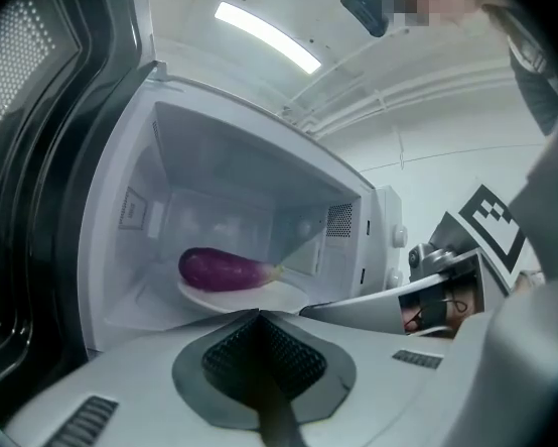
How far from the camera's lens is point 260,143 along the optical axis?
0.141 metres

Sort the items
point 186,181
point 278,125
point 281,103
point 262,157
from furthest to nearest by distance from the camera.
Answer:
point 281,103, point 186,181, point 262,157, point 278,125

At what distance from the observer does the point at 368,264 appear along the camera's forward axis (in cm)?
22.9

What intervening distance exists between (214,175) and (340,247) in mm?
244

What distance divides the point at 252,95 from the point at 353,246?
307.1 cm

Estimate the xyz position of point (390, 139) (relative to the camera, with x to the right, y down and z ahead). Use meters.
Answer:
(1.589, -1.187, 1.791)

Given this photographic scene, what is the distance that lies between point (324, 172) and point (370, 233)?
0.137m

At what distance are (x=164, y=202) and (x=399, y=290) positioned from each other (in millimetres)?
379

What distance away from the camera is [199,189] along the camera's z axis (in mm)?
312

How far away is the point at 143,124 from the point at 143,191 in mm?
139

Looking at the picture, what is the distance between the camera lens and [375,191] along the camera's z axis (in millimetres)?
248

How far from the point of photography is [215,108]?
10.9 centimetres

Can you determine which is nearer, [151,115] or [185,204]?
[151,115]

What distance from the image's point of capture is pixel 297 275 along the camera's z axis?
0.302 meters

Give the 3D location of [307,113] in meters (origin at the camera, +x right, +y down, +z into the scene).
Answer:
(0.545, -1.965, 2.415)

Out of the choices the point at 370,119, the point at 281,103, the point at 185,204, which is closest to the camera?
the point at 185,204

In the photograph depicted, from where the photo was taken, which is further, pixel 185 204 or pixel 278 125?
pixel 185 204

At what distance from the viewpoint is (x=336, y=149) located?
250.7cm

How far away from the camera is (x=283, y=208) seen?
38.2 centimetres

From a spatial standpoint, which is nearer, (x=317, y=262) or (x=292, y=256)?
(x=317, y=262)

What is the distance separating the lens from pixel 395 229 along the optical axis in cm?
22.8

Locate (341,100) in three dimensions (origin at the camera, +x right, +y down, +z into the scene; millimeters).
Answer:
(1062, -2004, 2057)

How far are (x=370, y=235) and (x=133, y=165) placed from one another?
31.4 centimetres
